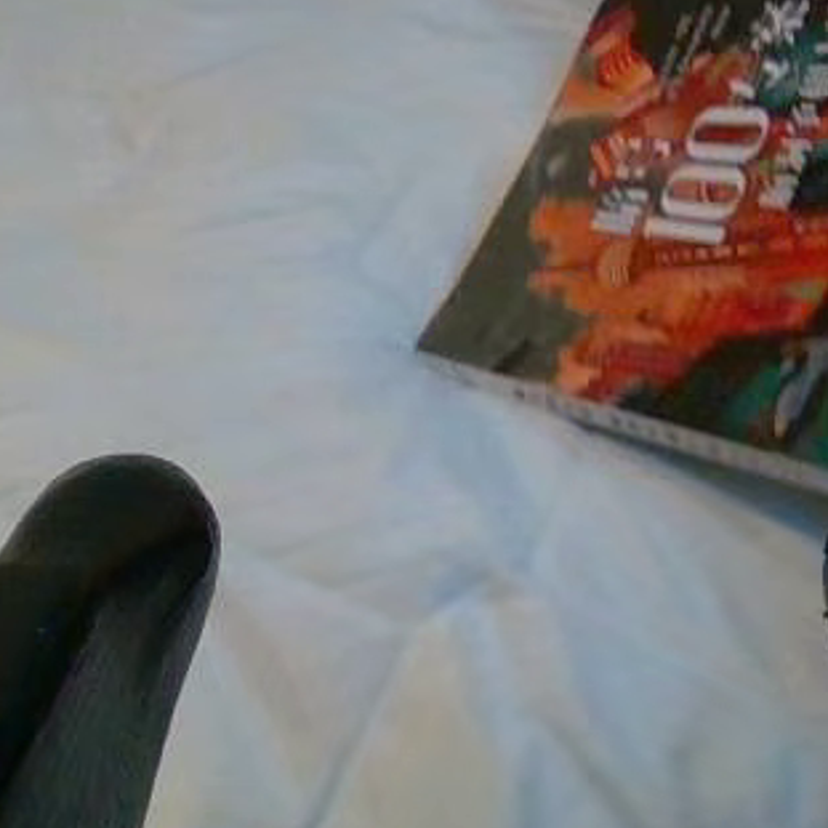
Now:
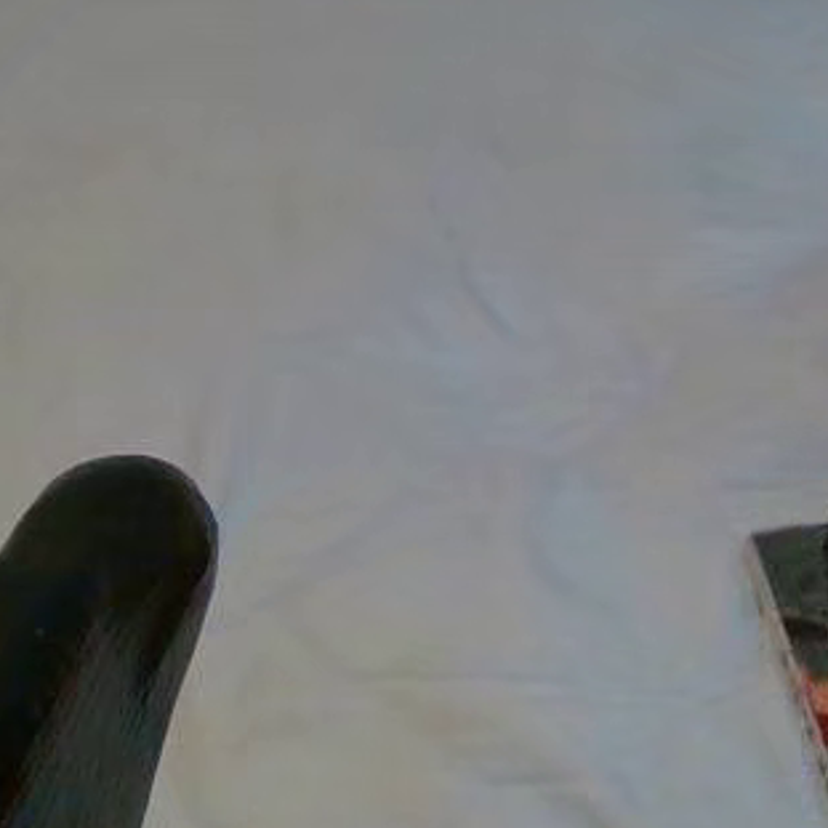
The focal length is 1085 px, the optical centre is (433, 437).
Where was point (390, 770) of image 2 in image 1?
out of view
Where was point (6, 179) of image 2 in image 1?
out of view
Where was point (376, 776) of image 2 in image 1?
out of view
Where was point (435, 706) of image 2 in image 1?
out of view
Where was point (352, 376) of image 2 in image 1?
out of view
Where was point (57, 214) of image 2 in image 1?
out of view
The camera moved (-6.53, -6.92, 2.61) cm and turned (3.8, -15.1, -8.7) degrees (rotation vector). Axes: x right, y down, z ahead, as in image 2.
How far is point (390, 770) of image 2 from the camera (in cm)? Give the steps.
In image 1: out of view, so can't triangulate
Estimated depth ≈ 28.6 cm
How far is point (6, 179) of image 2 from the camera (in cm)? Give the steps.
In image 1: out of view, so can't triangulate
Estimated depth ≈ 57.5 cm
